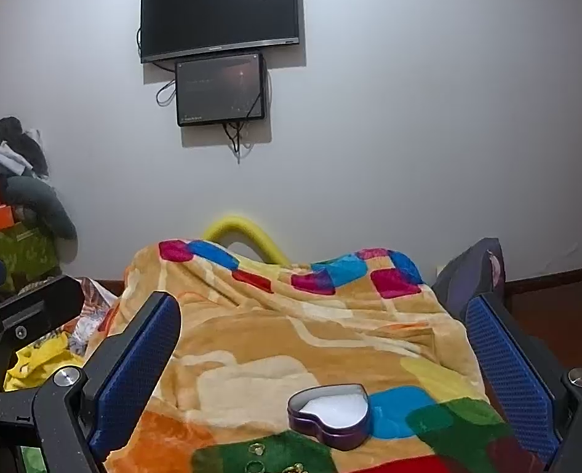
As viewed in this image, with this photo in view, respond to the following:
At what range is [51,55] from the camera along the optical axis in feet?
5.10

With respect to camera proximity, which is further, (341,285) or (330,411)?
(341,285)

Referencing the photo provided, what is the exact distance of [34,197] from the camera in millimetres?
1548

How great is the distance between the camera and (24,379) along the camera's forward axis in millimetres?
590

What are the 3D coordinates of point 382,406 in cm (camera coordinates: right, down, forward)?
(11.4, 22.3, 44.6)

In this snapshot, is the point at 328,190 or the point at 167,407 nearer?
the point at 167,407

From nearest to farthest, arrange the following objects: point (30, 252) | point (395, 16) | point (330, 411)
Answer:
1. point (330, 411)
2. point (395, 16)
3. point (30, 252)

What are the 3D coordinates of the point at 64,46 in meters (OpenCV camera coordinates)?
(-1.207, -0.941, 1.540)

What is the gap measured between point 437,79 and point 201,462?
166.6 cm

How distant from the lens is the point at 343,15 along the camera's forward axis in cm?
144.9

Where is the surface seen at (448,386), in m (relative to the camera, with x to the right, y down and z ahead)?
(0.216, 0.218, 0.475)

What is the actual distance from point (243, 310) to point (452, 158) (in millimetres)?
1320

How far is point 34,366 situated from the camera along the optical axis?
611mm

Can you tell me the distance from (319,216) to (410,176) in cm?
44.9

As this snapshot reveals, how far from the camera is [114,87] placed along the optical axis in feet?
5.23

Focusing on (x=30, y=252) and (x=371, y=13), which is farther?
(x=30, y=252)

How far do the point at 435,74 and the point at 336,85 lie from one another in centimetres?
45.7

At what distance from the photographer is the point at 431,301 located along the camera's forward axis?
2.782 ft

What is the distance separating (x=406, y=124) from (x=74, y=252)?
182.7 cm

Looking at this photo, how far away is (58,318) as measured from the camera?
0.13 m

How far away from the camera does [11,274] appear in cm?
124.4

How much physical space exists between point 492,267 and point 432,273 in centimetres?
34.5

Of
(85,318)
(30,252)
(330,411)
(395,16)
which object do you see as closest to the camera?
(330,411)
